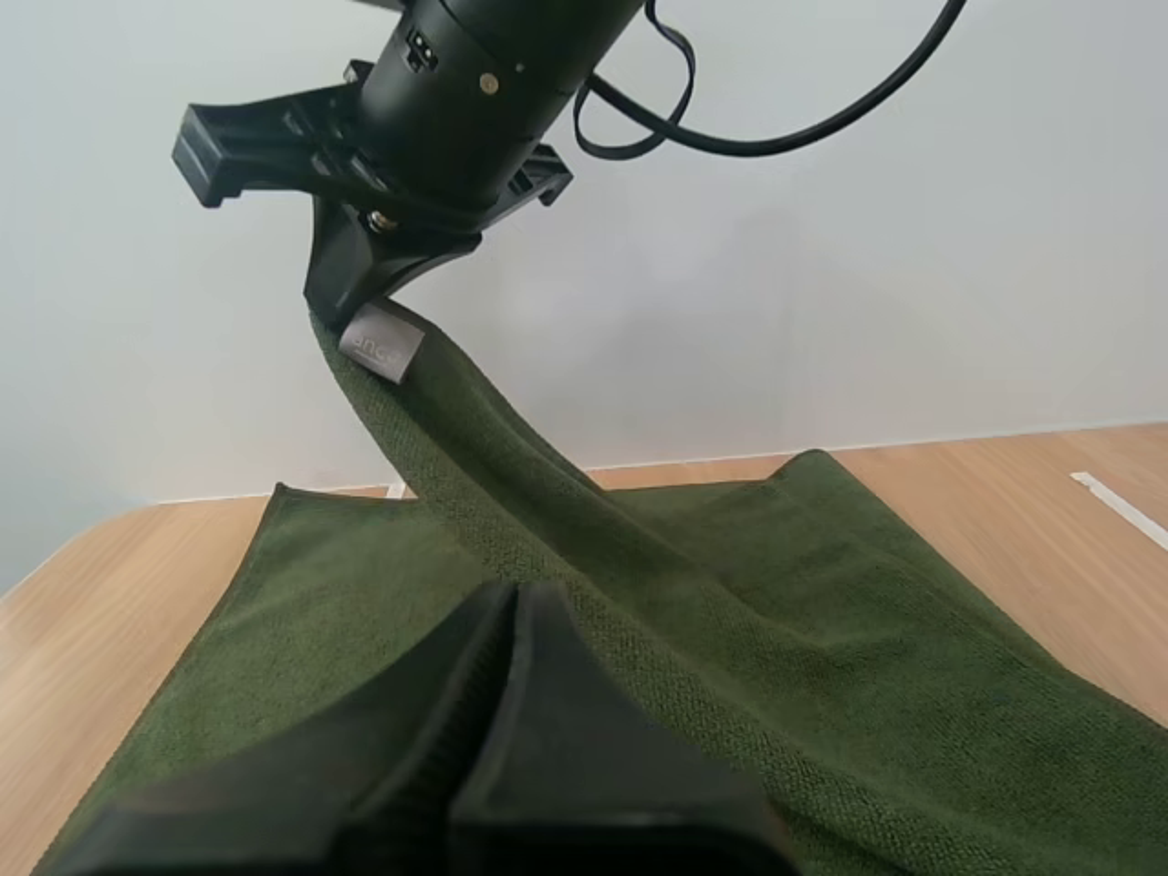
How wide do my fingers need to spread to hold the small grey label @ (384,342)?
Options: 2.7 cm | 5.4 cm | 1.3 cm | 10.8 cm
2.7 cm
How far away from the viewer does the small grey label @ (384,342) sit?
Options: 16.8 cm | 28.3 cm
28.3 cm
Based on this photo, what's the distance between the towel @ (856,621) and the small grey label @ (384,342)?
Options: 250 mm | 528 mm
250 mm
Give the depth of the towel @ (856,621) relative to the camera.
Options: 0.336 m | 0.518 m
0.336 m
